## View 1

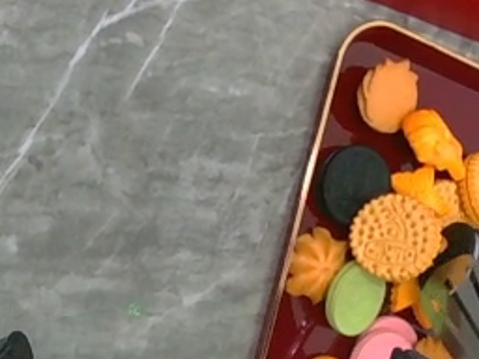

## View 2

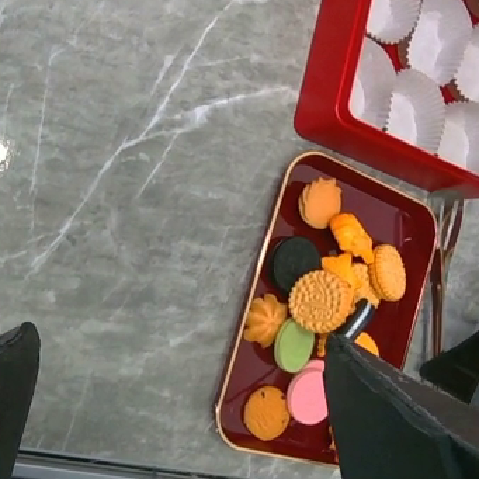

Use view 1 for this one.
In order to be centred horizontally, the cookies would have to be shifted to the left.
